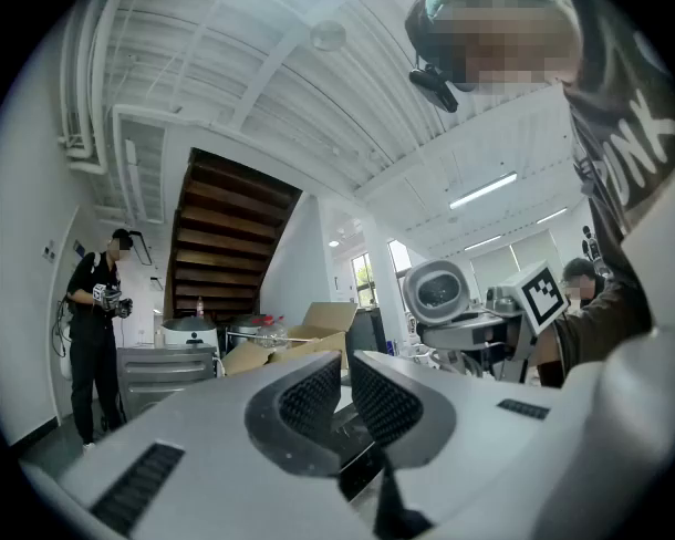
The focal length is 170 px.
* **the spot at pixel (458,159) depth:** 1.81 m
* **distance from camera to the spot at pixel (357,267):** 4.81 m
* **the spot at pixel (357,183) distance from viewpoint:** 2.18 m
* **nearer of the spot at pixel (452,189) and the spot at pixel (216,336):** The spot at pixel (216,336)
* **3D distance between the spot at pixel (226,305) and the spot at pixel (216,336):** 1.24 m
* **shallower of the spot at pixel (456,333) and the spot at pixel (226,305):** The spot at pixel (456,333)
